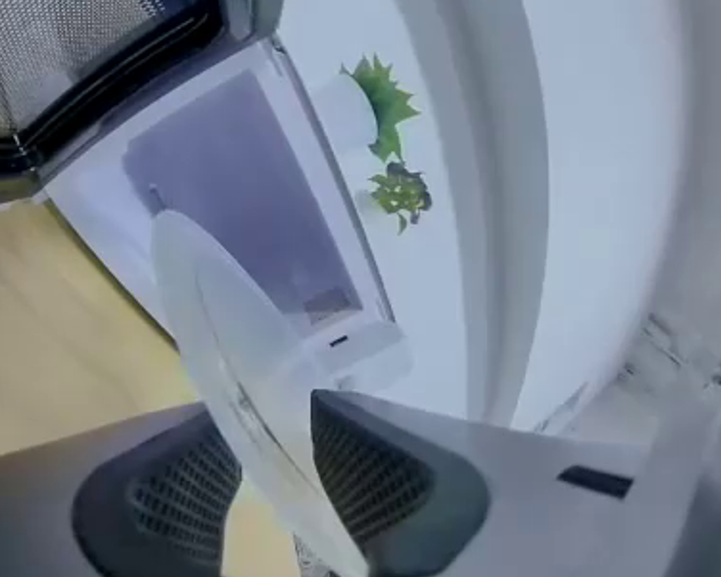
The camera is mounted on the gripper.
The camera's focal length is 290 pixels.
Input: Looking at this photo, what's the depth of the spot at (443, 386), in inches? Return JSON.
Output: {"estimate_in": 48.5}
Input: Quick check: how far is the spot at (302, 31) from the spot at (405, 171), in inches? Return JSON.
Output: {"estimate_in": 12.5}
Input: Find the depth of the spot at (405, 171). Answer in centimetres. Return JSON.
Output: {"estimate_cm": 42.5}
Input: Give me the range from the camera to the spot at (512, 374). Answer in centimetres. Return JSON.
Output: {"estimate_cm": 119.8}
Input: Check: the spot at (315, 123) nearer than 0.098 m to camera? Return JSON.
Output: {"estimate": false}
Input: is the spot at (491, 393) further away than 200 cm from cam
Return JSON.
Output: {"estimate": false}
